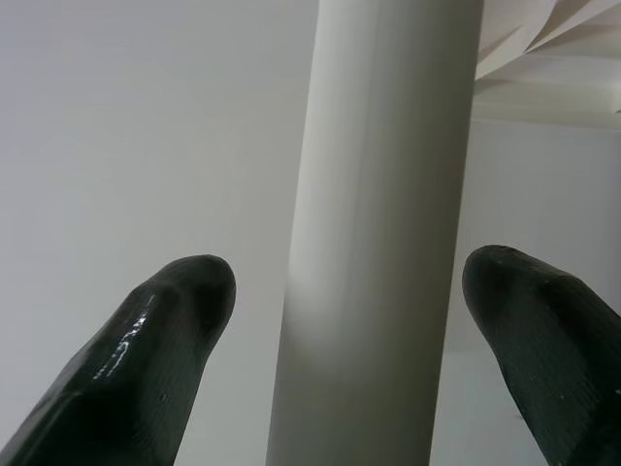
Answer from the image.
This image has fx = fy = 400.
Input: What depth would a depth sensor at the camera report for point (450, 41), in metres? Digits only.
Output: 0.077
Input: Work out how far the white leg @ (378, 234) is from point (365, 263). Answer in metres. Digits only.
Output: 0.006
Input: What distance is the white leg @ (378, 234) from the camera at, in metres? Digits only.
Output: 0.074
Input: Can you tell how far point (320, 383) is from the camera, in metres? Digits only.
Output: 0.074
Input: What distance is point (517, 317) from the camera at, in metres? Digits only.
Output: 0.079
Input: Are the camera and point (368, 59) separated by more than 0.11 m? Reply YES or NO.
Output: NO.
